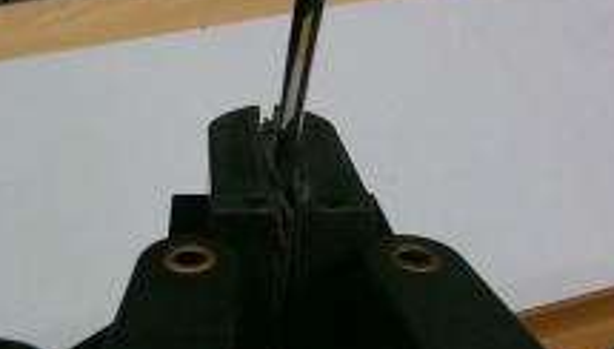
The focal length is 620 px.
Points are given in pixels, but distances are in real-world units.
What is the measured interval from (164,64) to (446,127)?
160 millimetres

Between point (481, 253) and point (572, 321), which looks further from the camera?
point (481, 253)

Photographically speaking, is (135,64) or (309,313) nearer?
(309,313)

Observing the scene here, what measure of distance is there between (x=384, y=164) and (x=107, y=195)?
0.135 m

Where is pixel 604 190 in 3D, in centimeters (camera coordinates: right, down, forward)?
(13.5, 0.7, 31.2)

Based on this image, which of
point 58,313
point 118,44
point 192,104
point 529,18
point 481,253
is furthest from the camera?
point 529,18

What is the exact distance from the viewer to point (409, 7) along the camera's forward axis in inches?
15.98

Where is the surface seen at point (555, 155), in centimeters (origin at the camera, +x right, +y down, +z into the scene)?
(11.9, -1.0, 32.5)

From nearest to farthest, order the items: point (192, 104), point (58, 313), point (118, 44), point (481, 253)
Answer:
point (58, 313), point (481, 253), point (192, 104), point (118, 44)

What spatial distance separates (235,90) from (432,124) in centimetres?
10.6

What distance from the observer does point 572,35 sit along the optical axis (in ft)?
1.292

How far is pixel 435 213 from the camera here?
29.4 cm

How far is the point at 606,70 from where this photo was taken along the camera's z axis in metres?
0.373

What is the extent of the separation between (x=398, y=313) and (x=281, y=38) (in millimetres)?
326

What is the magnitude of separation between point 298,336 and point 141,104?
0.269 metres

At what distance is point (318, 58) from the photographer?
0.364 metres

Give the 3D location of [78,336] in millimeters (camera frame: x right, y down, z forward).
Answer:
(-90, 64, 237)

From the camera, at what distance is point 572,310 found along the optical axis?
10.05 inches

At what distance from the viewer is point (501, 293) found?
10.57 inches

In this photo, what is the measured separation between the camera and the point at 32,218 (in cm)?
27.2

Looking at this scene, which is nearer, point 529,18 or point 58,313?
point 58,313

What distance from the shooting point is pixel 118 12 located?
41.4 cm
